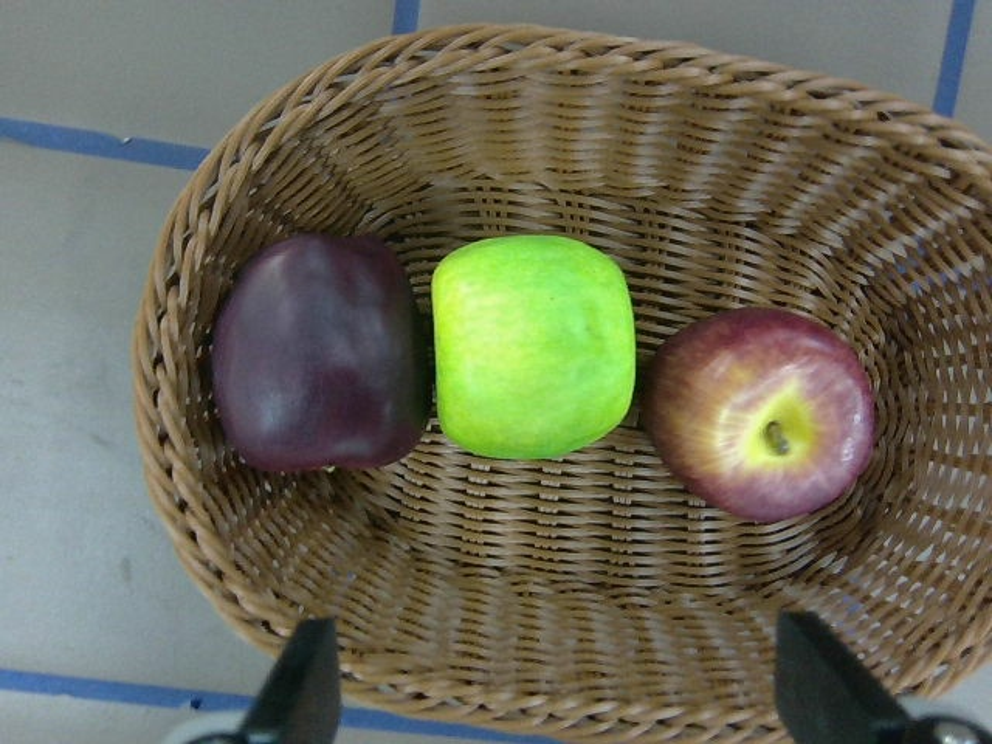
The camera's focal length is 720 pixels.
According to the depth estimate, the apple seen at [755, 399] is 24.0cm from the camera.
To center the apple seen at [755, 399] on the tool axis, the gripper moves 7.3cm right and 4.0cm up.
